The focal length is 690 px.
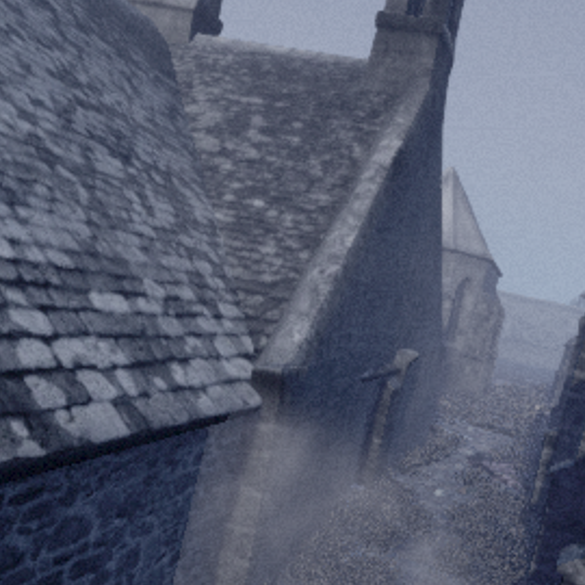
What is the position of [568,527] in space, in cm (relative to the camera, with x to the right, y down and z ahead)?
(440, 376, 1018)

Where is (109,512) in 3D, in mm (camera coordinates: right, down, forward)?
(-1497, 1874, 5986)

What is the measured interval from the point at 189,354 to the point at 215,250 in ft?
10.0

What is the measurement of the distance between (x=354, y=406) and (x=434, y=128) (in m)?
6.15

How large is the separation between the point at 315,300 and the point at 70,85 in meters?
4.05

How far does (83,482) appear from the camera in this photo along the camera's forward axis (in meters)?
5.58

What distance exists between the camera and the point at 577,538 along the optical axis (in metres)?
10.1

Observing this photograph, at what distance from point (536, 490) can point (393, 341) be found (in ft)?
15.1

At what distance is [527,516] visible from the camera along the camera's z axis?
1393 cm

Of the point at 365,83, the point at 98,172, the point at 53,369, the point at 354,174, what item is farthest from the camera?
the point at 365,83

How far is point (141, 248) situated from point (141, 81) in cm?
538

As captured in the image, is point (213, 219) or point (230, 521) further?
point (213, 219)

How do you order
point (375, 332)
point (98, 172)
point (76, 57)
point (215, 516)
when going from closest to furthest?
point (215, 516) < point (98, 172) < point (76, 57) < point (375, 332)

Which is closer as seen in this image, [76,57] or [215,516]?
[215,516]

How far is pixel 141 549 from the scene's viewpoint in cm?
660

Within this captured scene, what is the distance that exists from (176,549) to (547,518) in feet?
20.2

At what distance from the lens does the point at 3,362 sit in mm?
5113

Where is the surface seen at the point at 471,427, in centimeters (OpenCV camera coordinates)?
(701, 532, 2590)

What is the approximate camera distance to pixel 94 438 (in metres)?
5.27

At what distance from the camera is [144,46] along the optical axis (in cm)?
1441

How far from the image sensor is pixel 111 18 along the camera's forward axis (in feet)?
45.2

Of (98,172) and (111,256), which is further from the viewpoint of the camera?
(98,172)

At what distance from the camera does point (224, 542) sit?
8.32 meters
